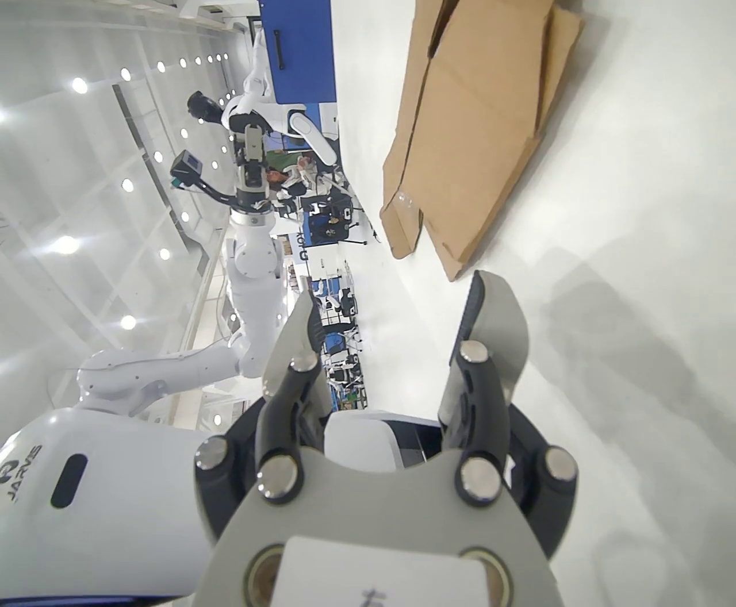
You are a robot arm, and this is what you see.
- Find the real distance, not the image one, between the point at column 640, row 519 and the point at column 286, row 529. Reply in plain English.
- Estimated: 12.3 cm.
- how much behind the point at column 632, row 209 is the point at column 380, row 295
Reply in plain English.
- The gap is 323.8 cm.
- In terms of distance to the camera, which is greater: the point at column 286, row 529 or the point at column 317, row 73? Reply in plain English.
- The point at column 317, row 73 is the more distant one.
